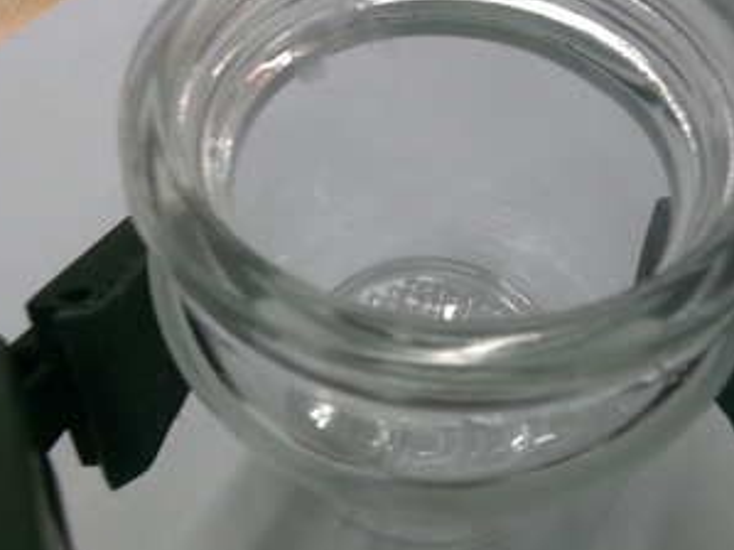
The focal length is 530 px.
the point at (101, 119) z distance from camera (millimeters) = 193
the point at (84, 94) range from camera (millimeters) = 201
farther object (the point at (170, 376) | the point at (710, 504)) = point at (710, 504)
the point at (224, 453) range from camera (millimeters) = 132
camera range to the point at (359, 514) (millimeters) = 120
the point at (47, 379) depth from viewpoint (millimeters) = 71
